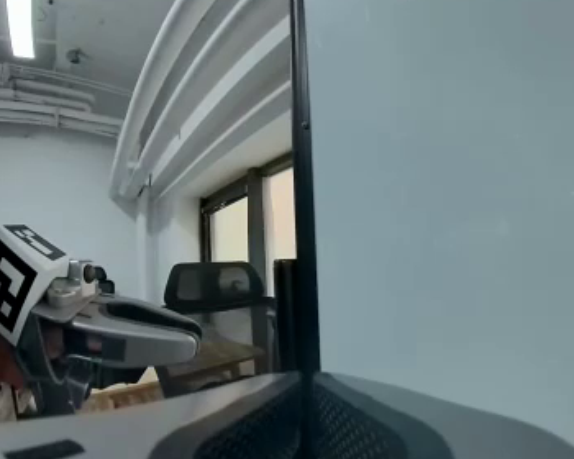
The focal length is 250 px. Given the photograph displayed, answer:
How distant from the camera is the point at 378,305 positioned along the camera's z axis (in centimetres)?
16.2

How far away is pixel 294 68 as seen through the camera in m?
0.230

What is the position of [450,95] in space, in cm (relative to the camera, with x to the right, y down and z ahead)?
(10.6, -9.2, 13.5)

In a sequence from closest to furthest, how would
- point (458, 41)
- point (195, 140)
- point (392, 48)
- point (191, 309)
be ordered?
point (458, 41)
point (392, 48)
point (191, 309)
point (195, 140)

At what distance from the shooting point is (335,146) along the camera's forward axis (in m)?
0.194

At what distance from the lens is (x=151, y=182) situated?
2.451 m

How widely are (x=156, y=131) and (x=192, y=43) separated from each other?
65.4 cm

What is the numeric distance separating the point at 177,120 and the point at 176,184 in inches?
33.93

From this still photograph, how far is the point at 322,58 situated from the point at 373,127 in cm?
9.7

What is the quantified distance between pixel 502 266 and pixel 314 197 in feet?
0.476

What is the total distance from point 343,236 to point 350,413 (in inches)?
5.13

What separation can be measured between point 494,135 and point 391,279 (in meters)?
0.115

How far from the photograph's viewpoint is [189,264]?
85.3cm

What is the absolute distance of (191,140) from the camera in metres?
1.665

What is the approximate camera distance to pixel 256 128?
120.2 cm

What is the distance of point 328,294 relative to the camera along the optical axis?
7.42 inches

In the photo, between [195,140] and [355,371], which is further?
[195,140]

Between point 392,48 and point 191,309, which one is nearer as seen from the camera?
point 392,48

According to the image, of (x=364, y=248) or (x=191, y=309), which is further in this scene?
(x=191, y=309)

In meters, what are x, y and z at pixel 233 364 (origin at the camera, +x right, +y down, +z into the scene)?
(-0.223, 0.537, 0.900)

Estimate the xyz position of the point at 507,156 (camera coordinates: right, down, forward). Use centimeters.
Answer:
(12.8, -4.6, 11.1)

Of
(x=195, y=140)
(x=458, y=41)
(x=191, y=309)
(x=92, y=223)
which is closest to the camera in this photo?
(x=458, y=41)

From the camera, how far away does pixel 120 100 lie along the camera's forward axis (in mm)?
2378
